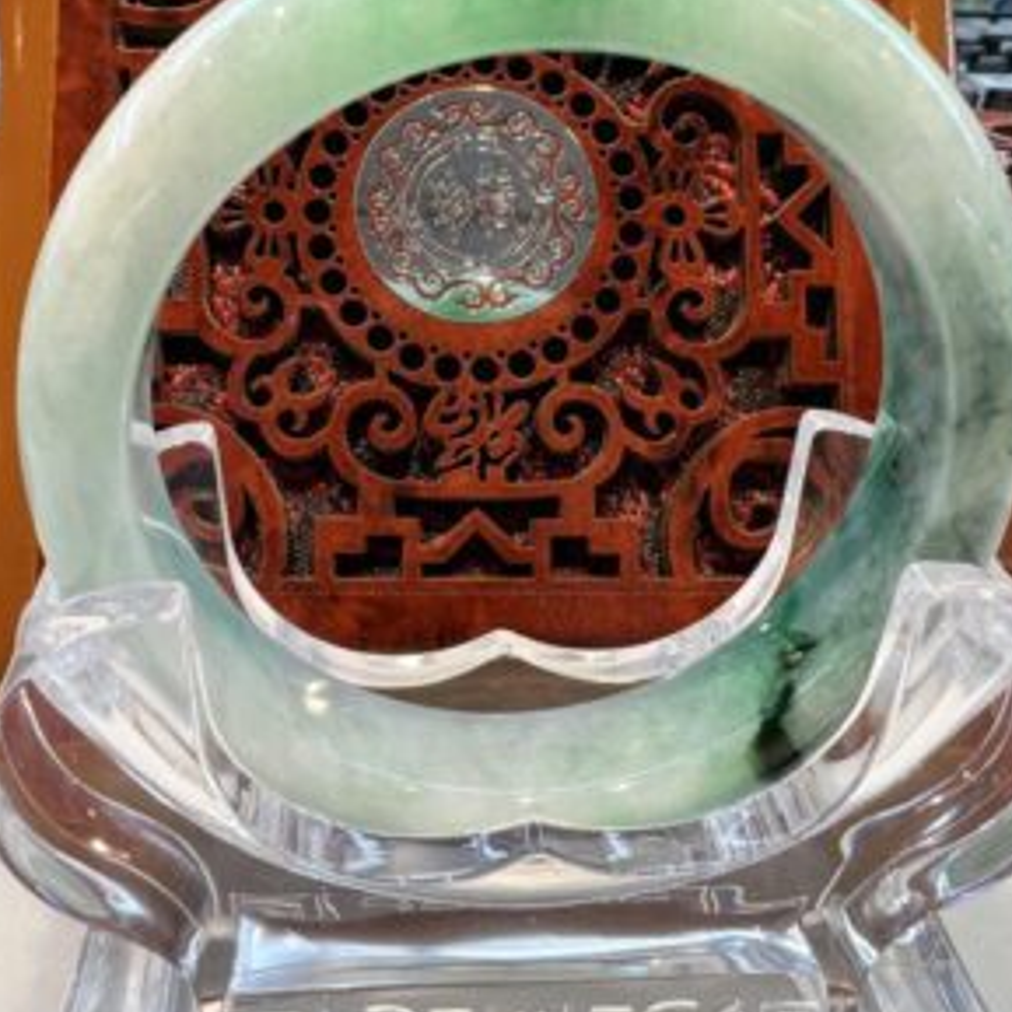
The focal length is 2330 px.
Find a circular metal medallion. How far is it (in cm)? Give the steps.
Position in the image: (474, 204)
Edge pixels: (358, 176), (593, 232)
Span in the image = √((593 - 358)² + (232 - 176)²) = 242 px
True span ≈ 2.2 cm
Distance from the camera = focal length × true span / span in the image = 2330 × 2.2 / 242 = 21.2 cm
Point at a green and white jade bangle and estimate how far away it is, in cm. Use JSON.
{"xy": [513, 12], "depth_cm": 16.2}
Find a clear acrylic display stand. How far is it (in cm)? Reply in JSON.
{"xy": [537, 922], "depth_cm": 18.1}
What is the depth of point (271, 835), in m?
0.18
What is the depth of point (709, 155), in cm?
21.8
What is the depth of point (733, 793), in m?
0.18
